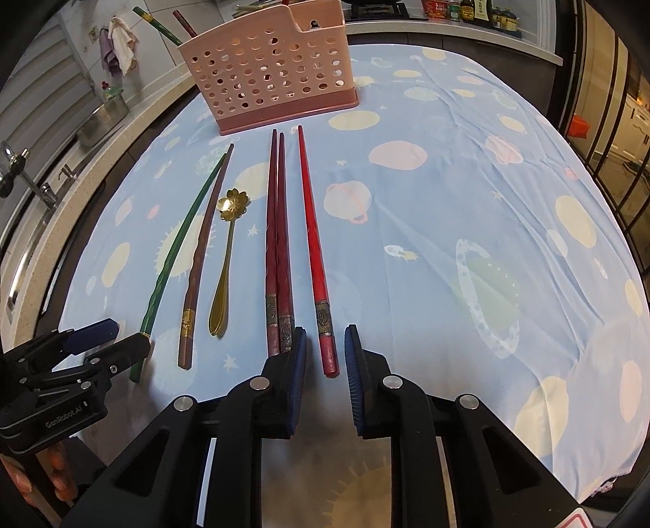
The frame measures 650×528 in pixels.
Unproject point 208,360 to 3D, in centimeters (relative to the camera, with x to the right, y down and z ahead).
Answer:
(-7.1, 5.3, 13.4)

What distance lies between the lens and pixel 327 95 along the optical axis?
0.236m

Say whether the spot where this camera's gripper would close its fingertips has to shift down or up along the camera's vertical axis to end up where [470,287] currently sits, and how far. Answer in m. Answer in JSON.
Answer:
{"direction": "up", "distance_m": 0.028}

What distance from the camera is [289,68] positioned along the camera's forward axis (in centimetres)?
20.1

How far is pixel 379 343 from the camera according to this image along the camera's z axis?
12.2 centimetres

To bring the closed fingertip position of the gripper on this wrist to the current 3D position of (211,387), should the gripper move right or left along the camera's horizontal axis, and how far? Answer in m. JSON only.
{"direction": "left", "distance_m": 0.069}

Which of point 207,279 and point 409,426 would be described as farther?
point 207,279

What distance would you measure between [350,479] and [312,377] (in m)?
0.057

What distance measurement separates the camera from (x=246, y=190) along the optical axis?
0.660 feet

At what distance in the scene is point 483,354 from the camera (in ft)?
0.347

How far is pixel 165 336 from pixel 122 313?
7.0 centimetres

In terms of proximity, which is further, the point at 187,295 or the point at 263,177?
the point at 263,177

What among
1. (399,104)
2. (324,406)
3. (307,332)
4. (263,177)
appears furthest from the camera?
(399,104)

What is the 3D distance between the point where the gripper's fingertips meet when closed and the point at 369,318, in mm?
25

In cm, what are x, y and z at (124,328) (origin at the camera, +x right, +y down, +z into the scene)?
(-17.2, 4.7, 15.9)

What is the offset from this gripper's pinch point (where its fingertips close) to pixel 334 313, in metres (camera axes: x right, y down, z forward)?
(0.003, -0.015, 0.005)

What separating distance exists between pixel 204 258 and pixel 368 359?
0.143 m

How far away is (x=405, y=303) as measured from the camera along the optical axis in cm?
12.9

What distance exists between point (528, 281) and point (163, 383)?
0.242m

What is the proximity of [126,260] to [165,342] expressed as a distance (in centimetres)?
12.4

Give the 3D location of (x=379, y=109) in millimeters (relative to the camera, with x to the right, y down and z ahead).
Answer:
(58, -182, 233)

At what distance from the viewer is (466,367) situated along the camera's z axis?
10.5 centimetres

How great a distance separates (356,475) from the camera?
0.090 metres

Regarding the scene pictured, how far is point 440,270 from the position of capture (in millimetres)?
133

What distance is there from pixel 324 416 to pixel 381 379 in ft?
0.163

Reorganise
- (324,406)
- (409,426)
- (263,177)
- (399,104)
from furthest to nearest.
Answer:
1. (399,104)
2. (263,177)
3. (324,406)
4. (409,426)

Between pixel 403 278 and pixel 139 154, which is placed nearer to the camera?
pixel 403 278
